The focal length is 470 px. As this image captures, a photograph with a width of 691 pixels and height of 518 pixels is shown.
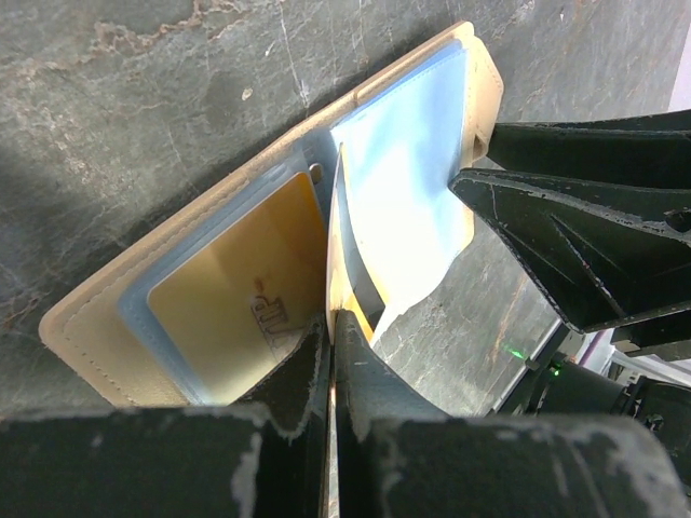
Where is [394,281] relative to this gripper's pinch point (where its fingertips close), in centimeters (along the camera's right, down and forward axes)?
(2.4, -1.0, 4.2)

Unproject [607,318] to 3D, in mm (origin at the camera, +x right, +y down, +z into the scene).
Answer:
(98, 23, 176)

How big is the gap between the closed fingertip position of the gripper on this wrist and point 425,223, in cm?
6.4

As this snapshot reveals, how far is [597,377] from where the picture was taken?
0.396 m

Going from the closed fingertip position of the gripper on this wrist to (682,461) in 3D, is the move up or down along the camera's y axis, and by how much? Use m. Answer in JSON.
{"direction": "down", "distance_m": 0.121}

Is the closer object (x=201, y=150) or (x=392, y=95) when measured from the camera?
(x=201, y=150)

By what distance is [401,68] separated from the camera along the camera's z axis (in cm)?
14.9

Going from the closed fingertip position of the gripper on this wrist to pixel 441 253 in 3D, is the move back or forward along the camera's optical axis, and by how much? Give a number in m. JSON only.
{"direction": "forward", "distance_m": 0.059}

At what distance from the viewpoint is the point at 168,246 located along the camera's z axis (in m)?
0.109

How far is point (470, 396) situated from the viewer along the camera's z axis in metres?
0.319

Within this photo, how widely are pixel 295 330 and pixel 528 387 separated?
0.320m

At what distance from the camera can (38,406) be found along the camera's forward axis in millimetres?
104

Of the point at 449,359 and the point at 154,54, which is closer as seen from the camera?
the point at 154,54

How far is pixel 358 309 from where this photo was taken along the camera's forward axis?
169 mm

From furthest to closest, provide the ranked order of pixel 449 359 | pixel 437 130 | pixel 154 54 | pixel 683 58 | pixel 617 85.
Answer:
pixel 683 58
pixel 617 85
pixel 449 359
pixel 437 130
pixel 154 54

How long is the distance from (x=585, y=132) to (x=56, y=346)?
0.182 metres

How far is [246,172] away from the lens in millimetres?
122

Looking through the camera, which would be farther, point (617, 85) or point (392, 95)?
point (617, 85)

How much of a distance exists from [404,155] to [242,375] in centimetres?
9.0

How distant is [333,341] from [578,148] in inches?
5.14

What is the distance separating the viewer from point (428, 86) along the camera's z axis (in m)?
0.154

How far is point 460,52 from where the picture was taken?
0.158 metres

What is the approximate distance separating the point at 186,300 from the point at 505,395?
0.335m

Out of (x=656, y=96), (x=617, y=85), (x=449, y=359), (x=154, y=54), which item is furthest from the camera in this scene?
(x=656, y=96)

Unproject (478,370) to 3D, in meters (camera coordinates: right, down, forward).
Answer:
(0.089, 0.075, 0.314)

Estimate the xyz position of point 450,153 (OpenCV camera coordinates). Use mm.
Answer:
(41, -41, 181)

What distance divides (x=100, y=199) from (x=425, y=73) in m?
0.104
